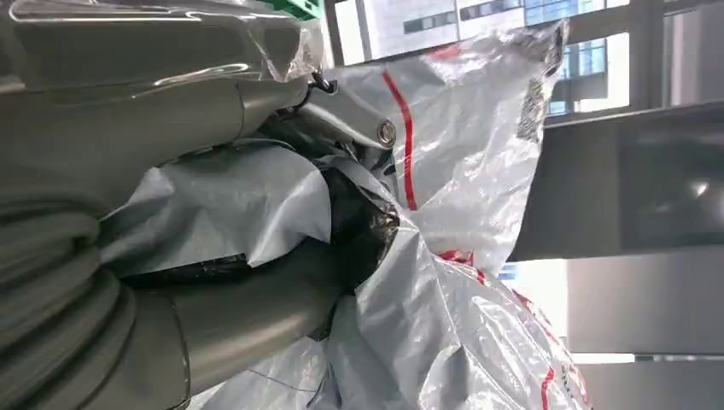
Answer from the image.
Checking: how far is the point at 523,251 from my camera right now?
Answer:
0.405 m.
